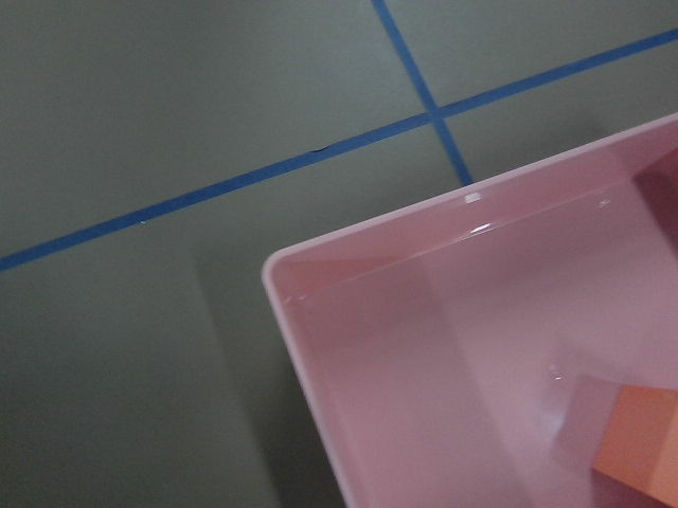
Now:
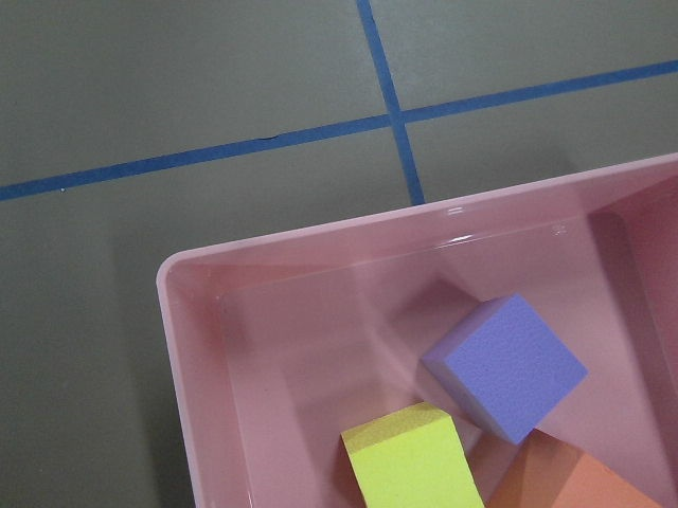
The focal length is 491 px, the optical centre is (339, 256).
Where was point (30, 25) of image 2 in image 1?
[91, 82]
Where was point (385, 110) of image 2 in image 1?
[423, 109]
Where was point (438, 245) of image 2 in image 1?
[490, 225]
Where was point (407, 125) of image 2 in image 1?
[446, 119]
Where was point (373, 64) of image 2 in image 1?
[405, 69]
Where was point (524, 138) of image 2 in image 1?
[557, 115]
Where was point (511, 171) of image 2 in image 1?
[550, 148]
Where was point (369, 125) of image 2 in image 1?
[411, 125]
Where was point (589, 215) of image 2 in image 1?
[635, 176]
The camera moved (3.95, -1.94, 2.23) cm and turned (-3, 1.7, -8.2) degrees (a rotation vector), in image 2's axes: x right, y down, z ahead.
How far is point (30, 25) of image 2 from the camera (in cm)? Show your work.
In image 1: (91, 82)
Lens distortion: small
With the camera's turn undone = (91, 82) rotated by (3, -1.7, 8.2) degrees = (97, 13)
Shift in x = 97 - 30 = 67 px
Pixels from centre = 97 - 339 = -242 px
Depth = (focal length × move right - pixels from centre × move ahead) / shift = (491 × 3.95 - (-242) × 2.23) / 67 = (1939.45 - (-539.66)) / 67 = 2479.11 / 67 = 37.0 cm
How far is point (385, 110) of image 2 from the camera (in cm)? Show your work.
In image 1: (423, 109)
Lens distortion: small
With the camera's turn undone = (423, 109) rotated by (3, -1.7, 8.2) degrees = (432, 94)
Shift in x = 432 - 385 = 47 px
Pixels from centre = 432 - 339 = 93 px
Depth = (focal length × move right - pixels from centre × move ahead) / shift = (491 × 3.95 - 93 × 2.23) / 47 = (1939.45 - 207.39) / 47 = 1732.06 / 47 = 36.9 cm
